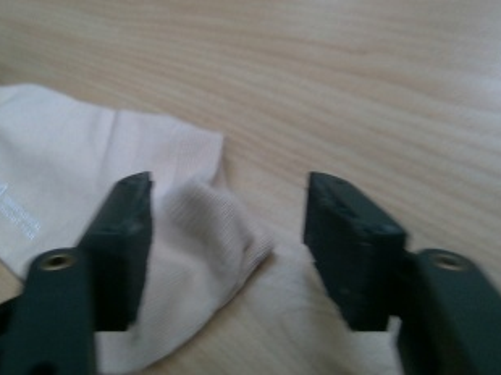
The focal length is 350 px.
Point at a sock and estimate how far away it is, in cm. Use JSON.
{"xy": [60, 181], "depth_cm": 15.4}
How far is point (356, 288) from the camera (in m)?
0.073
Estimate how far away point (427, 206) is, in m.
0.121
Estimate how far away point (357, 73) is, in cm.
16.3
